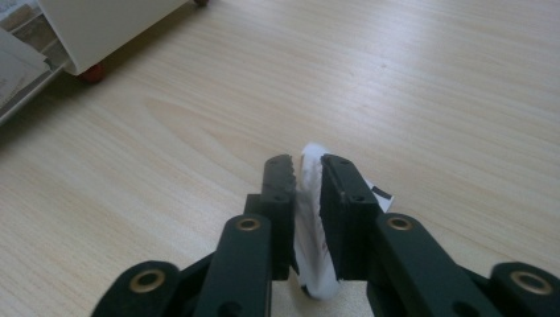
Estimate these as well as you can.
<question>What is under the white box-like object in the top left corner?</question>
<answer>A light wood-grain surface</answer>
<question>How far does pixel [523, 167] lie from the point of view of this shot, in cm? Use a full sentence.</question>
<answer>From where the picture was taken, pixel [523, 167] is about 15.7 centimeters away.</answer>
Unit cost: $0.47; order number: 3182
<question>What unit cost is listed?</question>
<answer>The listed unit cost is $0.47.</answer>
<question>What is the depth value of pixel [16, 188], in cm? Use a full sentence.</question>
<answer>By my estimate, pixel [16, 188] is 13.5 centimeters from the camera.</answer>
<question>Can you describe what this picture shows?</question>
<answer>A black gripper is closed around a crumpled white item on a light wood-grain surface, with part of a white box-like object in the top left corner.</answer>
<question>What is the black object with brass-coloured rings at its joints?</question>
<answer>A gripper</answer>
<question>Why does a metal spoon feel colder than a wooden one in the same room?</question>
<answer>Metal conducts heat away from your hand faster than wood does.</answer>
<question>Please report the distance between the lens and the white paper packet seen at [311, 218]. Give it in cm. Use a full sentence.</question>
<answer>The white paper packet seen at [311, 218] appears at a camera distance of 9.8 centimeters.</answer>
